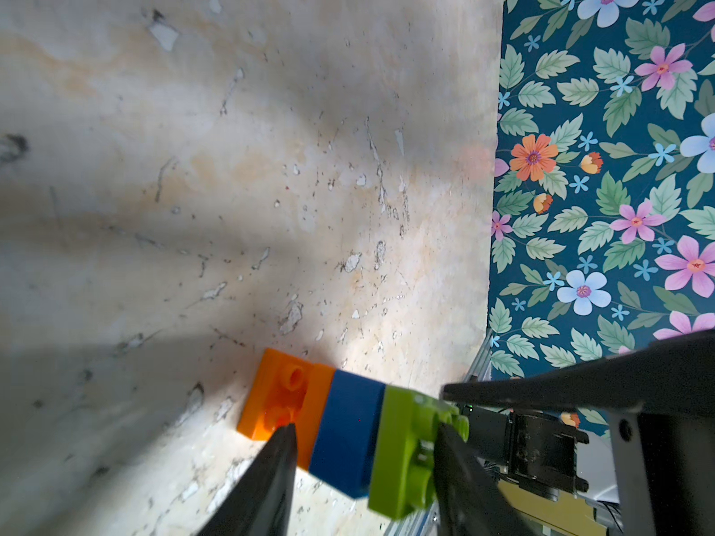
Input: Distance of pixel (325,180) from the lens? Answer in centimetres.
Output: 15.3cm.
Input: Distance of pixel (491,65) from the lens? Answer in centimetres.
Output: 49.6cm.
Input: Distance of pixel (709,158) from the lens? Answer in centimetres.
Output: 48.4cm.
